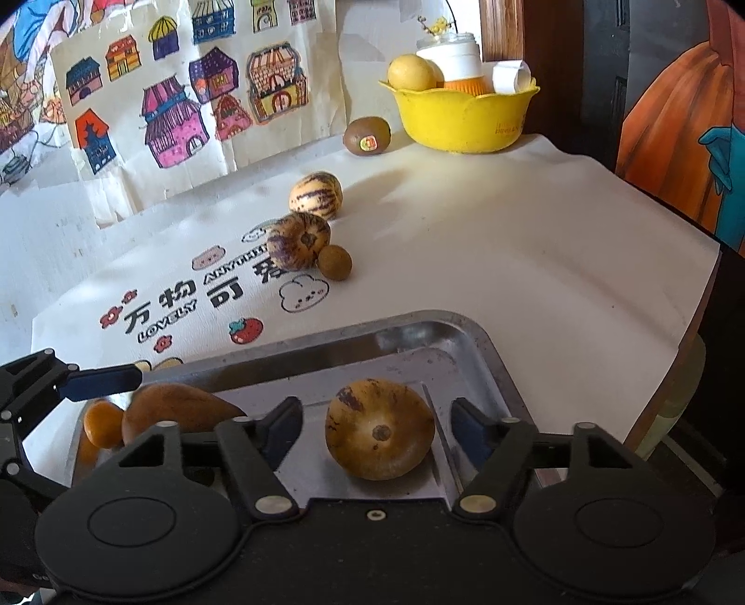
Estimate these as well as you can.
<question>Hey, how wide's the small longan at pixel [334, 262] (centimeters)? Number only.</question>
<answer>2.8</answer>
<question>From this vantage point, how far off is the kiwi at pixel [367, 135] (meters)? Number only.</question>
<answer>0.415</answer>
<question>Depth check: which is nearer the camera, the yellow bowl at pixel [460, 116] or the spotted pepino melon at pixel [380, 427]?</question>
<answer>spotted pepino melon</answer>
